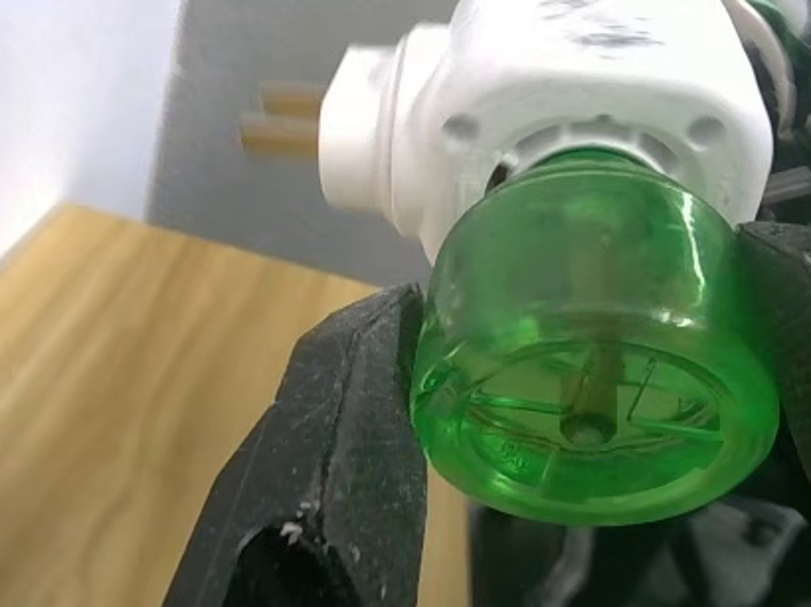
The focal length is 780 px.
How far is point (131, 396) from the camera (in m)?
0.328
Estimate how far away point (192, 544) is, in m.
0.064
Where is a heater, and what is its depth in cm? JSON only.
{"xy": [578, 89], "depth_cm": 11.0}
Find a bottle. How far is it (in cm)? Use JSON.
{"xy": [578, 358], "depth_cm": 8.8}
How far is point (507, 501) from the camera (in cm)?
10.6
